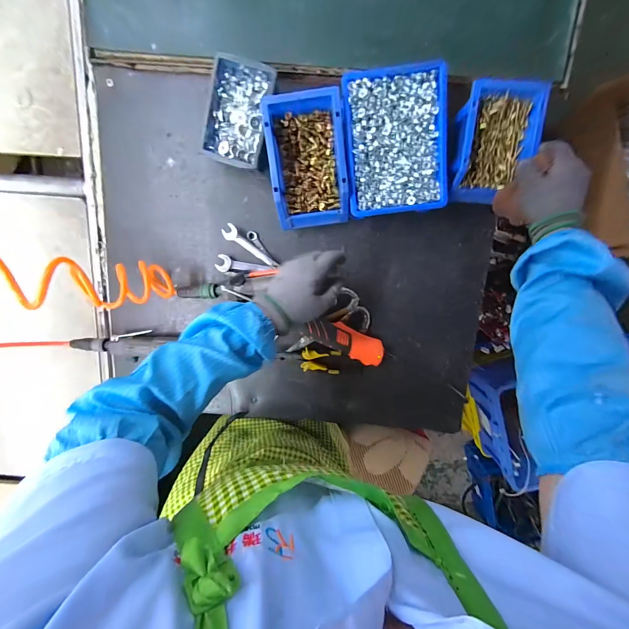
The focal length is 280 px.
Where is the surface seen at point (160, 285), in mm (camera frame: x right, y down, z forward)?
(-271, -50, 501)

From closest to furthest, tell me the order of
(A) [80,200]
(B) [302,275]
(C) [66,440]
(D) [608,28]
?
1. (C) [66,440]
2. (B) [302,275]
3. (A) [80,200]
4. (D) [608,28]

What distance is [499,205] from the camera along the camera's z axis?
17.85 inches

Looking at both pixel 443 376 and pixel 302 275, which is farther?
pixel 443 376

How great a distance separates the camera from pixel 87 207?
523 mm

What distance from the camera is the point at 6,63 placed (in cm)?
47.7

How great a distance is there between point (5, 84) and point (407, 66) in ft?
2.176

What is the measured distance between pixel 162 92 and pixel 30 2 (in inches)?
9.67

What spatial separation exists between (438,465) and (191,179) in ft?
5.538

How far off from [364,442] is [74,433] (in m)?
0.754

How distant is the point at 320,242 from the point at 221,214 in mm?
188

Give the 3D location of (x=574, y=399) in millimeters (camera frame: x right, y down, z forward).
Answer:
(247, 81, 271)

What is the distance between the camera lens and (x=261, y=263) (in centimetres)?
52.6

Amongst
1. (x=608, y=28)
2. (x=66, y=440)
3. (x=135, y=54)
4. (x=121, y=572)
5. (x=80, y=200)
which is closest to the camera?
(x=121, y=572)

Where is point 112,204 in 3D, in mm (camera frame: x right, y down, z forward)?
(-367, -201, 517)

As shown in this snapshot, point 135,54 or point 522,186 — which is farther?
point 135,54

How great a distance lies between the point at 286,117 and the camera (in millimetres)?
433

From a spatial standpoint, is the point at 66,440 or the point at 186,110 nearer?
the point at 66,440

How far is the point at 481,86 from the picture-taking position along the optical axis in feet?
1.300

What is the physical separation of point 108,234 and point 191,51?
338mm

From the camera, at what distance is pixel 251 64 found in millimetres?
430

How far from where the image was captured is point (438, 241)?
1.657 feet

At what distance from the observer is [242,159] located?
1.509 feet
